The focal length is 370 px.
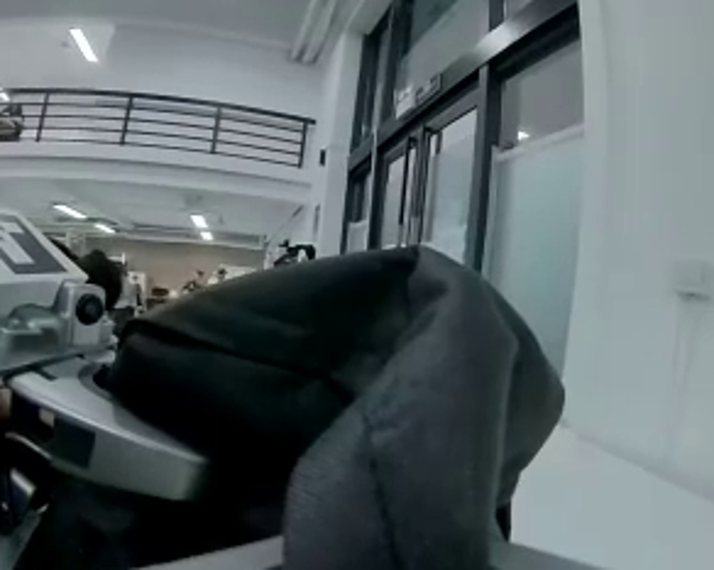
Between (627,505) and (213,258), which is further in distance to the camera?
(213,258)

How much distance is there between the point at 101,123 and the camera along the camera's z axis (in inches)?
180.06

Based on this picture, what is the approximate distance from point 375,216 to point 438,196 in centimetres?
97.0

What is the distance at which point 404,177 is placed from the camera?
2994 mm

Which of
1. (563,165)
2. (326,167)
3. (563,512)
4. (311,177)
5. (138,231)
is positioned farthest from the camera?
(138,231)

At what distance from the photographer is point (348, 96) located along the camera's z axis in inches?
175.81

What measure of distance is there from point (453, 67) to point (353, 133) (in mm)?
2253

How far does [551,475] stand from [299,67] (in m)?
6.04

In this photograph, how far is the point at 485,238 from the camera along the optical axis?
2067 mm

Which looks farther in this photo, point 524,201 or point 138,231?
point 138,231

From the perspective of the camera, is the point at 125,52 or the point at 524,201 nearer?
the point at 524,201

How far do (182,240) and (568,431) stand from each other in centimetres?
772.6

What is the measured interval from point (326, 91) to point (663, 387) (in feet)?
17.35

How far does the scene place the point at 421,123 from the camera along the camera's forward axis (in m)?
2.82

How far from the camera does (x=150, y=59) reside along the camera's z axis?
4.71 meters

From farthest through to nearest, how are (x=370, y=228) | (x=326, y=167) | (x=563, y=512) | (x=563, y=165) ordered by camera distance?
(x=326, y=167) → (x=370, y=228) → (x=563, y=165) → (x=563, y=512)

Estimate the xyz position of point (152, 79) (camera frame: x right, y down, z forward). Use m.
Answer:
(-2.882, -2.986, 4.725)

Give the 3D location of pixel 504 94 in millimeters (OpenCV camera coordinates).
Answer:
(874, -1178, 2076)

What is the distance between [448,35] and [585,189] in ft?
8.33

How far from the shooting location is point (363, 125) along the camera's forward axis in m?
4.36

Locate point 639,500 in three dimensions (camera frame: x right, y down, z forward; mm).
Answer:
(660, 480, 633)

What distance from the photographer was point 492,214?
2.05 metres

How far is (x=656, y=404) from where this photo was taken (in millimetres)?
768
